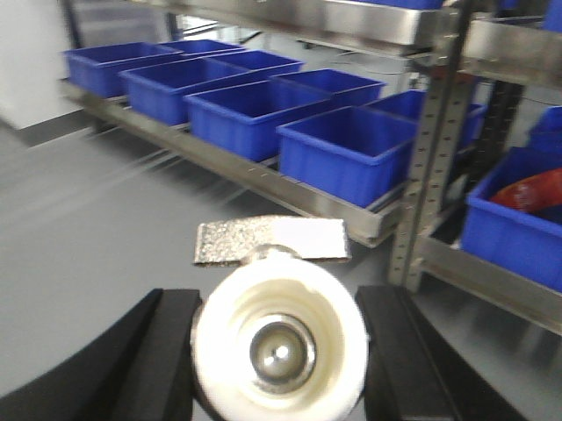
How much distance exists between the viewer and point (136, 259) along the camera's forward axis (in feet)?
5.610

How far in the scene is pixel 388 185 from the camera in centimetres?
120.0

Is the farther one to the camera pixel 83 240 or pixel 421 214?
pixel 83 240

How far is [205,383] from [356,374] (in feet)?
0.104

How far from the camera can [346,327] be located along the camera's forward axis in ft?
0.316

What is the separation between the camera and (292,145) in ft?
4.209

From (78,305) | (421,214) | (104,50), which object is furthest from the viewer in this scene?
(104,50)

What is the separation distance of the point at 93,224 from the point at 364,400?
196.6 centimetres

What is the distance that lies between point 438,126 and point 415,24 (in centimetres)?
24.3

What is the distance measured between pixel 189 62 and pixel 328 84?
0.879 m

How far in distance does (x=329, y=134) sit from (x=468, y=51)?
60.0 centimetres

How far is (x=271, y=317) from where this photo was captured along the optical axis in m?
0.099

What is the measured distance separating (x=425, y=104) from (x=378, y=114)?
0.481 meters

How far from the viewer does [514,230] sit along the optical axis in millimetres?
988

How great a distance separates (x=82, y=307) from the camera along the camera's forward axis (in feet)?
4.943

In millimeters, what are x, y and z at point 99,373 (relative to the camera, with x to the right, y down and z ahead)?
(-29, 31, 74)

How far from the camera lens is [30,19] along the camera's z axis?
237.1 cm

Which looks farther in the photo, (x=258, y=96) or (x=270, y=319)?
(x=258, y=96)

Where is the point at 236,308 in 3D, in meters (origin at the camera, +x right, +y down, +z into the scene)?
(-0.007, 0.027, 0.098)

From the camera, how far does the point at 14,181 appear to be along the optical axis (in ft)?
7.224

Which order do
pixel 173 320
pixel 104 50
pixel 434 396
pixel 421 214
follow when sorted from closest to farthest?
pixel 434 396 → pixel 173 320 → pixel 421 214 → pixel 104 50

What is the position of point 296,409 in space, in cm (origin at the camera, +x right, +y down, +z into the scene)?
(0.5, 4.4, 8.8)

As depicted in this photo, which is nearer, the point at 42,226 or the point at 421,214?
the point at 421,214
